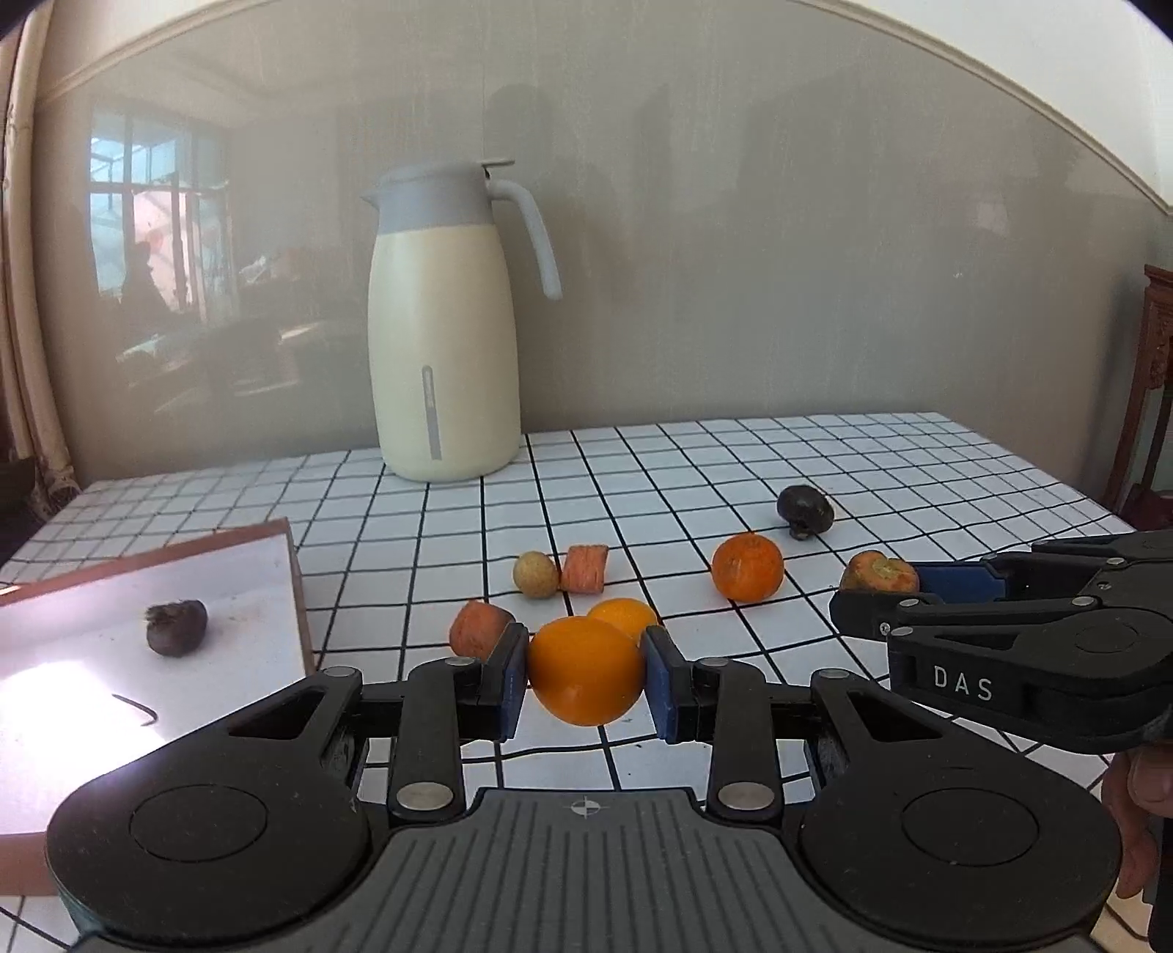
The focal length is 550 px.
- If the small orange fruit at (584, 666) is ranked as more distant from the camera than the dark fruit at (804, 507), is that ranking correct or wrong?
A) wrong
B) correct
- A
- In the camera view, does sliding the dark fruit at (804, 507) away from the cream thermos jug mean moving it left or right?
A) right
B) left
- A
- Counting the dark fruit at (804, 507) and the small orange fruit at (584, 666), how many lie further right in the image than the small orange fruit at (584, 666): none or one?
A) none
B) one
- B
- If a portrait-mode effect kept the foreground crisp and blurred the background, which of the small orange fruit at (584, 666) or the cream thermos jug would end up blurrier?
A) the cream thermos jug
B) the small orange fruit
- A
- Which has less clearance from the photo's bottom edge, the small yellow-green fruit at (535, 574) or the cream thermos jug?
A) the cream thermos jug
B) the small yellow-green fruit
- B
